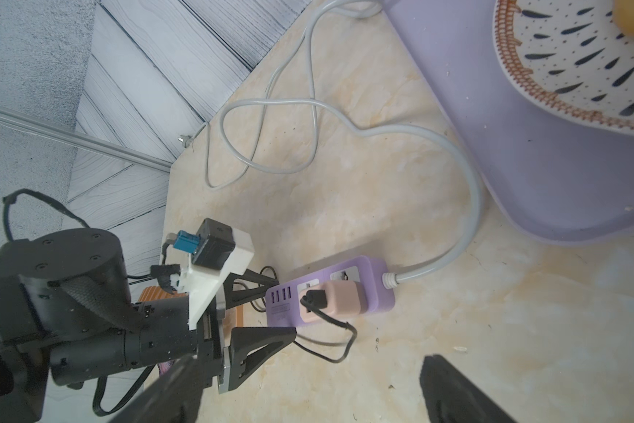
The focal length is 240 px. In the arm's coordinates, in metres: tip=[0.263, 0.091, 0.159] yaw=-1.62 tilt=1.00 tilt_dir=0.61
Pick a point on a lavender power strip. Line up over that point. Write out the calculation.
Lavender power strip: pixel (364, 269)
Where the gripper would land: (439, 317)
Error right in the picture ≈ -0.049 m
Error up in the picture ≈ 0.036 m
Picture right, in the arm's axes = (cos(yaw), sin(yaw)) = (cos(-1.62), sin(-1.62)) = (-0.049, -0.999)
Picture up, in the arm's axes = (-sin(yaw), cos(yaw)) = (0.999, -0.049)
Move = error right * picture right + error up * picture up = -0.049 * (-0.049, -0.999) + 0.036 * (0.999, -0.049) = (0.038, 0.047) m
Target = tip + move = (0.263, 0.091) + (0.038, 0.047) = (0.301, 0.138) m
Length of the move = sqrt(0.038^2 + 0.047^2) = 0.060 m
Already lined up (within 0.02 m)? 0.060 >= 0.02, so no
